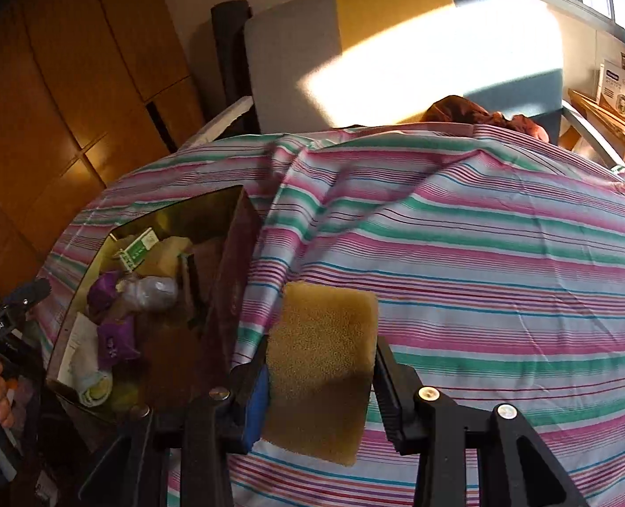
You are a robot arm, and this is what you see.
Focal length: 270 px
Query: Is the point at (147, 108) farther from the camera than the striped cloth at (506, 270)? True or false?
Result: true
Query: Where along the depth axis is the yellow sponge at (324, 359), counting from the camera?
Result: 0.093 m
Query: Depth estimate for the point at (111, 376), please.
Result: 0.209 m
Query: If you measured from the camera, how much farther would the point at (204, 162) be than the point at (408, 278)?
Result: 0.279 m
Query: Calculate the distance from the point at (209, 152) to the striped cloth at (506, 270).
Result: 0.559 m
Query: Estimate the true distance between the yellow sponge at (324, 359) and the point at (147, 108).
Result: 1.357 m
